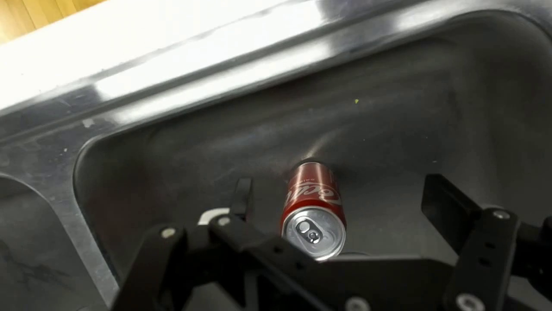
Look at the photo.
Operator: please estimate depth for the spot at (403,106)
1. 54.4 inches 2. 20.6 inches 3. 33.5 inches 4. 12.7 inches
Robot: 4
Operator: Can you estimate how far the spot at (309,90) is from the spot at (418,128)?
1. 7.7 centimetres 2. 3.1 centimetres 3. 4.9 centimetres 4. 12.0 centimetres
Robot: 4
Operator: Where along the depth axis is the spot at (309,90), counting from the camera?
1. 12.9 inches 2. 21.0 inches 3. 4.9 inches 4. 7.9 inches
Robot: 1
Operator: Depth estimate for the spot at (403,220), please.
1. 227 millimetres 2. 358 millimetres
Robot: 2
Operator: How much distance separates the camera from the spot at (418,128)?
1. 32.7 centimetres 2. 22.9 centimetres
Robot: 1
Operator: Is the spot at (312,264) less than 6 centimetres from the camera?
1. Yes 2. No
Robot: 2
